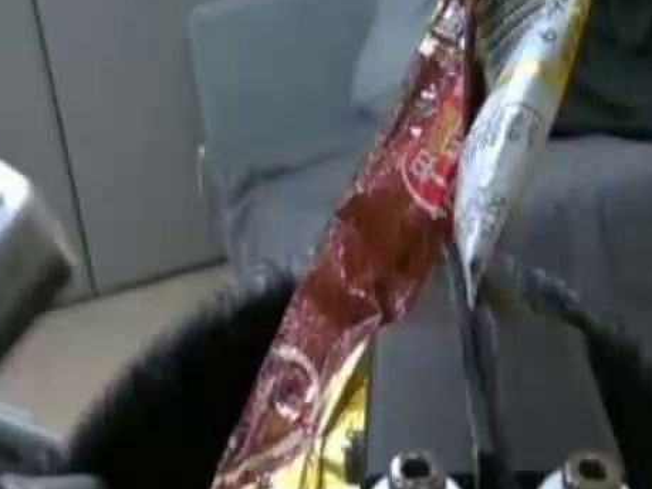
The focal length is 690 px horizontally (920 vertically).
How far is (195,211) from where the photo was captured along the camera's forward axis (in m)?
1.990

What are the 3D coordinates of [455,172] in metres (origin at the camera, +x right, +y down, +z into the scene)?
(0.024, -0.010, 0.127)

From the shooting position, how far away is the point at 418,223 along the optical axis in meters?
0.128

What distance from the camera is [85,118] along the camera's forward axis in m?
1.894

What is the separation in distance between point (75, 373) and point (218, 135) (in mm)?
568

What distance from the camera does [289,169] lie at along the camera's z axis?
115.1 cm

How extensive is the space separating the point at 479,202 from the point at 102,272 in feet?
6.356

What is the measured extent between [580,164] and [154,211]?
54.17 inches

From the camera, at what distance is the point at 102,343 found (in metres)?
1.711

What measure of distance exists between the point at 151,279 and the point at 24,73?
0.488 m

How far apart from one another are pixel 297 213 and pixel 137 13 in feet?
3.926

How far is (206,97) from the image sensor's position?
1.846 m

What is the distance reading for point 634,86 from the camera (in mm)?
940

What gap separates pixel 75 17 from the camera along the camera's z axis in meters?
1.858

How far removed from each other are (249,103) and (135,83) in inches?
11.84

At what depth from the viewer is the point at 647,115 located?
87.1 cm

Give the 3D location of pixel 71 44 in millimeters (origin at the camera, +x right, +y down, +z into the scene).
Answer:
(-626, -369, 1863)

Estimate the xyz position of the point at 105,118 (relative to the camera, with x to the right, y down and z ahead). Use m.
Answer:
(-0.559, -0.238, 1.904)
